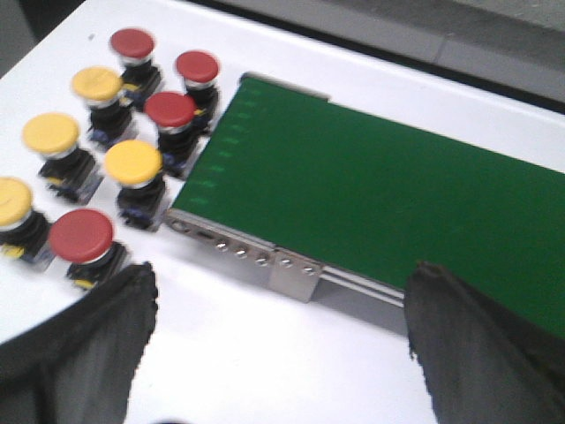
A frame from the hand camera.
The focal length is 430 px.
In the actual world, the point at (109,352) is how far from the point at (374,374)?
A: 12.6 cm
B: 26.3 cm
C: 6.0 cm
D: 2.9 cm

B

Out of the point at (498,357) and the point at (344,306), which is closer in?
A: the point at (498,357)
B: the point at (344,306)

A

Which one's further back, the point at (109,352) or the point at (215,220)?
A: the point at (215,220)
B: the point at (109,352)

A

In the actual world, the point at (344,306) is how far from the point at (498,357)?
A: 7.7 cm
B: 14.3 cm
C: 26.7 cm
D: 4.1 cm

C

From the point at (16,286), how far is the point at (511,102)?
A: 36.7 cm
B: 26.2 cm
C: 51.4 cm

C

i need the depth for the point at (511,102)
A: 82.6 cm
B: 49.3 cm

B

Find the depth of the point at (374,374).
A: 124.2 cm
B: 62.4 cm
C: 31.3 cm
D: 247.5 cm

C

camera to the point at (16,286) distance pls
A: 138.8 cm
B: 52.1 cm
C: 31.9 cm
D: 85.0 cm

C

